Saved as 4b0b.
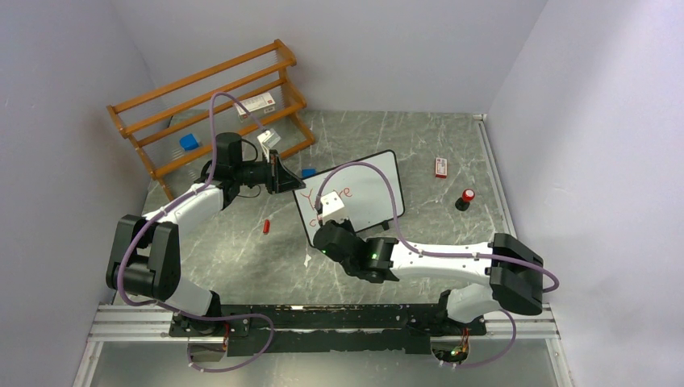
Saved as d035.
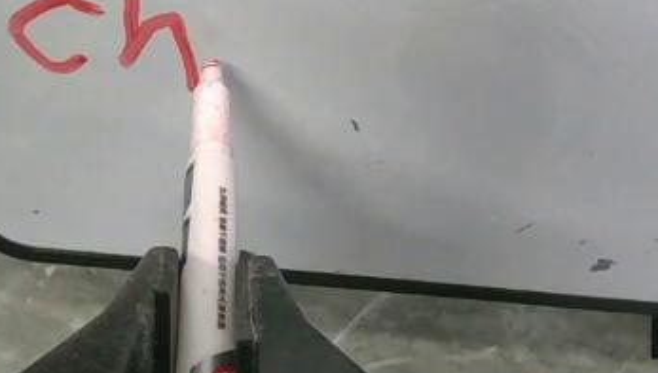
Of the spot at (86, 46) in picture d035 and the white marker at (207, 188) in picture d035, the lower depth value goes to the white marker at (207, 188) in picture d035.
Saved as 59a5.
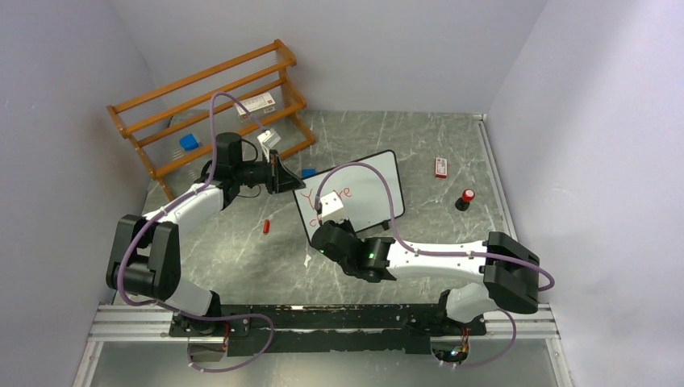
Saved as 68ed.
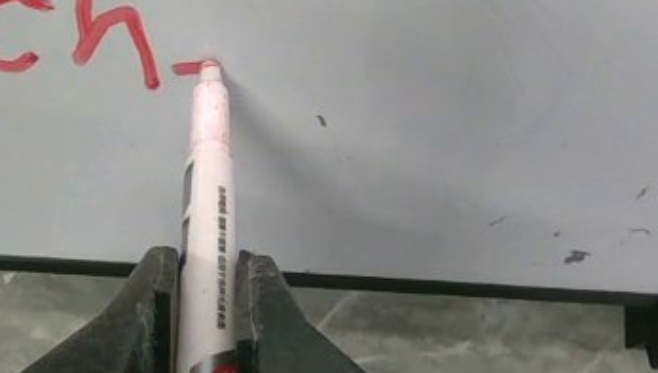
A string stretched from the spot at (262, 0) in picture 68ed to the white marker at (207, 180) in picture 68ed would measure 4 centimeters.
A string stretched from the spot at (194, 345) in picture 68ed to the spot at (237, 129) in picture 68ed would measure 8 centimeters.
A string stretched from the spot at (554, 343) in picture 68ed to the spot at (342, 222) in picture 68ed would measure 10 centimeters.
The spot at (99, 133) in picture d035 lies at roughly 20 centimeters from the camera.
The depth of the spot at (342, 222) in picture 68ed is 22 centimeters.
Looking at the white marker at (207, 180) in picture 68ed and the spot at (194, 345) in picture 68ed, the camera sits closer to the spot at (194, 345) in picture 68ed.
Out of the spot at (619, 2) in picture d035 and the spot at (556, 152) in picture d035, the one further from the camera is the spot at (556, 152) in picture d035.
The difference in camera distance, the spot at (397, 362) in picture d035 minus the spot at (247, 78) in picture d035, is 8 centimeters.
